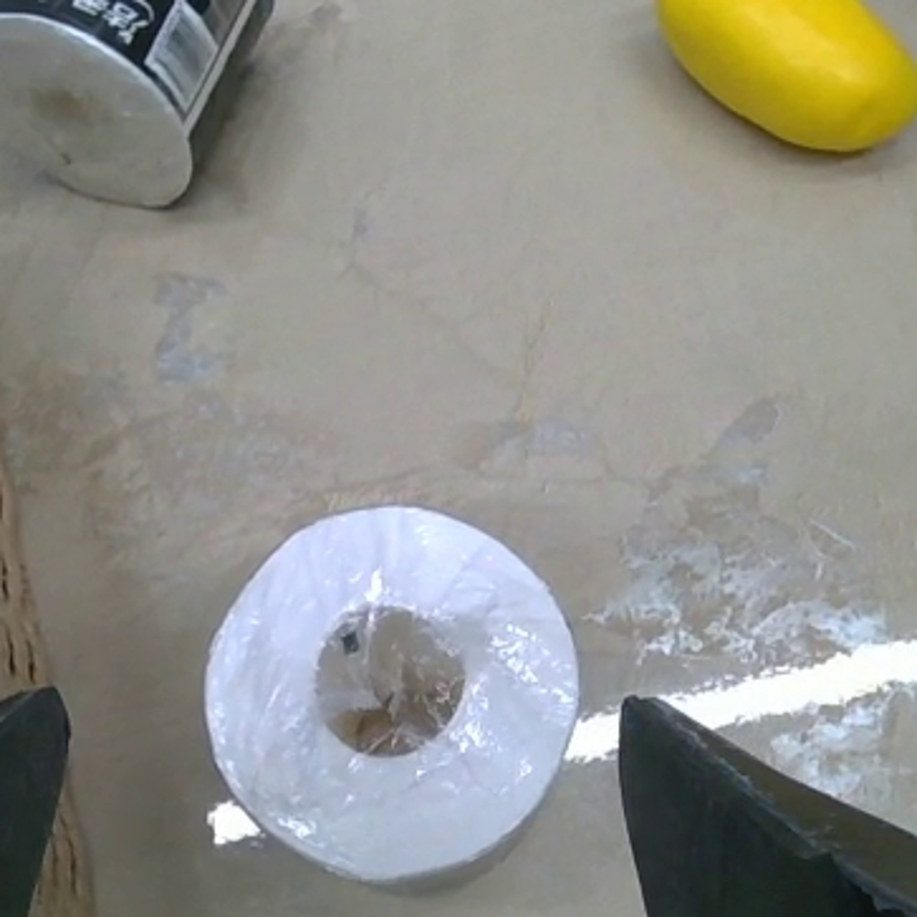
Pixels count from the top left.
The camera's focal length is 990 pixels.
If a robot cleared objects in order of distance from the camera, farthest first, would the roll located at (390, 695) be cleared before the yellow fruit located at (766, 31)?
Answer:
no
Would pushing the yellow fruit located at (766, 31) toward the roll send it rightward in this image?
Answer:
no
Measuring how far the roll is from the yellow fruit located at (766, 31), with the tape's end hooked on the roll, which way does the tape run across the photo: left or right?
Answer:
right
